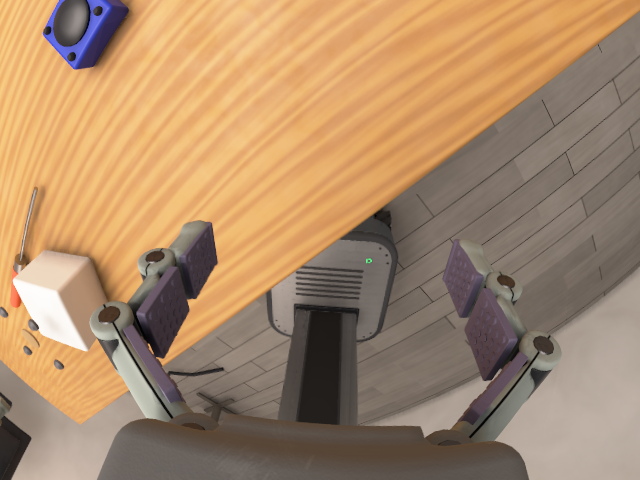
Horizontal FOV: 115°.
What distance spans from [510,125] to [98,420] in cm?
298.9

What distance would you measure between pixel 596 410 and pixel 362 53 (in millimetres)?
1748

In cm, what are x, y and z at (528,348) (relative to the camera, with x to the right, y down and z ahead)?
(6.2, 3.2, 7.7)

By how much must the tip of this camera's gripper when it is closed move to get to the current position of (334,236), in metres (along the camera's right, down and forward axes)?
(0.010, -0.008, 0.206)

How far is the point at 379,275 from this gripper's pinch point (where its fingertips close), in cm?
86.0

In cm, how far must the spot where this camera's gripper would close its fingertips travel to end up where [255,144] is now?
19.8

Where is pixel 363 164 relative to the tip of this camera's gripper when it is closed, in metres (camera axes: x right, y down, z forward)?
(0.037, -0.078, 0.162)

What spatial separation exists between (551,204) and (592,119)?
0.398 m

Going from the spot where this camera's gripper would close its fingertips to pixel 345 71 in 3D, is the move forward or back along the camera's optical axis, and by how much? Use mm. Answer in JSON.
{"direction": "forward", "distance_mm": 118}

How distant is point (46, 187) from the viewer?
33.3cm

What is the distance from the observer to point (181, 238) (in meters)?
0.121

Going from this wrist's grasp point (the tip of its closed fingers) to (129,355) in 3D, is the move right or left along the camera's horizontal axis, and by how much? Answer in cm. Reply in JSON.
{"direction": "left", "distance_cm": 5.6}

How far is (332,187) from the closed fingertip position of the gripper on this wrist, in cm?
18.6

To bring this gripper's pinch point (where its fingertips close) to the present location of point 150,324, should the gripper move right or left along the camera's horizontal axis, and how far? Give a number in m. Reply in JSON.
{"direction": "left", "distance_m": 0.058}

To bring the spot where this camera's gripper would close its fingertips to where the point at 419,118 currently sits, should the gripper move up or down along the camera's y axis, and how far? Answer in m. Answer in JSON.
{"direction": "up", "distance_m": 0.119}

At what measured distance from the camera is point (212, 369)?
5.584ft

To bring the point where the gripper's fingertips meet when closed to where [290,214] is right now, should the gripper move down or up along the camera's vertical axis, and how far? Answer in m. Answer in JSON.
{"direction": "up", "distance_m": 0.032}

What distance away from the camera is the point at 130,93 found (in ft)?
0.891

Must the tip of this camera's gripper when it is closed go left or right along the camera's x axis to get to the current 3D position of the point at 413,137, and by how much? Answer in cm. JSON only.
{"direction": "right", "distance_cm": 8.4}

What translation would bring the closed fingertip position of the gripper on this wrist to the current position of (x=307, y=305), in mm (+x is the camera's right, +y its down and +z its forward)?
(-47, 214, 909)
